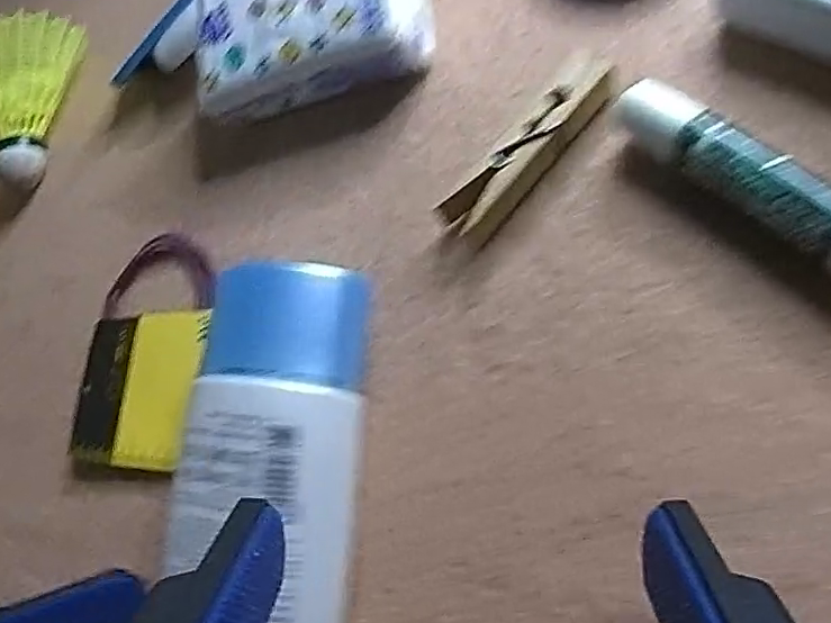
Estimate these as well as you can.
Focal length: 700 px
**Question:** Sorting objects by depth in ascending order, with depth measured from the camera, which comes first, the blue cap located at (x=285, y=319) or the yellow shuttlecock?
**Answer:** the blue cap

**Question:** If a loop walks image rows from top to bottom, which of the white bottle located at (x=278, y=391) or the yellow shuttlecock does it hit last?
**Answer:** the white bottle

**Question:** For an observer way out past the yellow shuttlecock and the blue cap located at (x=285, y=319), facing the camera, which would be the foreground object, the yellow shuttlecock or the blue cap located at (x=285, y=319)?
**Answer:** the yellow shuttlecock

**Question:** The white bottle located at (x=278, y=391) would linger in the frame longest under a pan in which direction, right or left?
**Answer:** left

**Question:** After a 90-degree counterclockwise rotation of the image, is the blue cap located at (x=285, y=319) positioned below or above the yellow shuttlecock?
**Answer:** above

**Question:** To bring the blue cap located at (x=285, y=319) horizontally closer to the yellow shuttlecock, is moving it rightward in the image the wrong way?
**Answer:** yes

